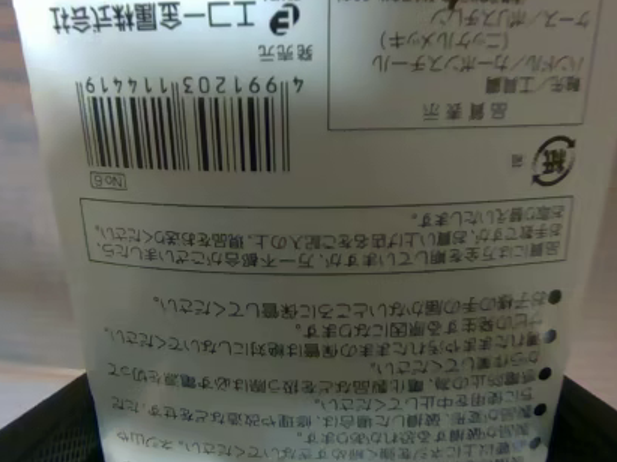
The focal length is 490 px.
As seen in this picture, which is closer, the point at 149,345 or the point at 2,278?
the point at 149,345

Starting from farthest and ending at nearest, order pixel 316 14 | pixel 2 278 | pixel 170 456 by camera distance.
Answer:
pixel 2 278
pixel 170 456
pixel 316 14

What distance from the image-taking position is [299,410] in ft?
0.23

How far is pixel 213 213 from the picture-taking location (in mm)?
63

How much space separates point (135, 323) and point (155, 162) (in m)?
0.02

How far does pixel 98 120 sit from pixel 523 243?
0.06 meters

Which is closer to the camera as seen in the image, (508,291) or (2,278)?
(508,291)

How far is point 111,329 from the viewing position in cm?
6.9

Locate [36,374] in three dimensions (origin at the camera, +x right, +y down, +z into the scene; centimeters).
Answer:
(-11.3, 6.0, 20.5)

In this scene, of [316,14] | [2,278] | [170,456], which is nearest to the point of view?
[316,14]

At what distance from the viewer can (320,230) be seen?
6.3 centimetres

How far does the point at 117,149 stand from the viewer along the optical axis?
6.1cm

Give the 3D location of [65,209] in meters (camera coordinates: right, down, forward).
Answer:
(-0.032, -0.003, 0.065)

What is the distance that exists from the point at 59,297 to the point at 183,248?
0.510ft

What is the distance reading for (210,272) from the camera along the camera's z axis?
0.07 meters

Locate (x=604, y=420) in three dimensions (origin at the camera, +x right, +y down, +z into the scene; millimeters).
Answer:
(42, 27, 69)

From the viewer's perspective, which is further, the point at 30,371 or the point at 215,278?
the point at 30,371

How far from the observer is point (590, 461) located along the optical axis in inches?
2.52

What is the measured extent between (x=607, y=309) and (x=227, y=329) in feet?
0.53

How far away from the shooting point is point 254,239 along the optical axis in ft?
0.21

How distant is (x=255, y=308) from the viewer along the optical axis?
6.6 cm

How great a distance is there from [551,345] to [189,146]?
0.182 ft
